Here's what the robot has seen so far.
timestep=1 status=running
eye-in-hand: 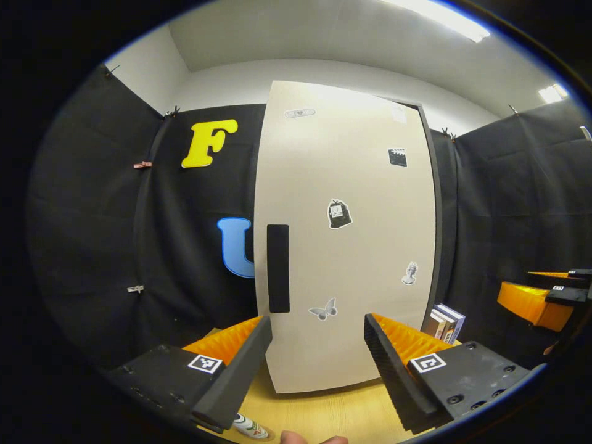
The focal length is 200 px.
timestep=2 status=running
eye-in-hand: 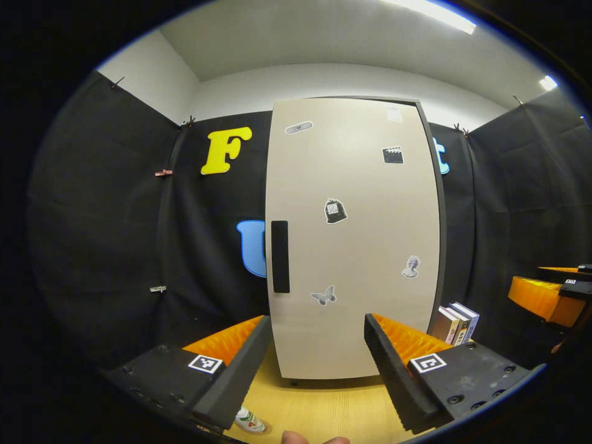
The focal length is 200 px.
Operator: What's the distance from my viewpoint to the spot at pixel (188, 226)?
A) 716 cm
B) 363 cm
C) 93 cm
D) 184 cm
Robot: C
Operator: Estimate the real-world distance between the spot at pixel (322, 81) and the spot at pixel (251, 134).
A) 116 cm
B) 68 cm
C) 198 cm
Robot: B
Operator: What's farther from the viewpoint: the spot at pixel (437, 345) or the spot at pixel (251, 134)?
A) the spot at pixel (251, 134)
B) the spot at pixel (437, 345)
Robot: A
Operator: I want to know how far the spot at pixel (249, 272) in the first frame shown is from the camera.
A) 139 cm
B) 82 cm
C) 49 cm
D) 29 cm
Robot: B
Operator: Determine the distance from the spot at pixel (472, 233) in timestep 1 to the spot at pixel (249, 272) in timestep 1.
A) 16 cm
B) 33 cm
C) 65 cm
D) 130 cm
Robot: D
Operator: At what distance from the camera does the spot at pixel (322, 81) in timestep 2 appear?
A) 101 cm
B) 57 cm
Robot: A
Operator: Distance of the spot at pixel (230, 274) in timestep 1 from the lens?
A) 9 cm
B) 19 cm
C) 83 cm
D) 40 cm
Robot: C
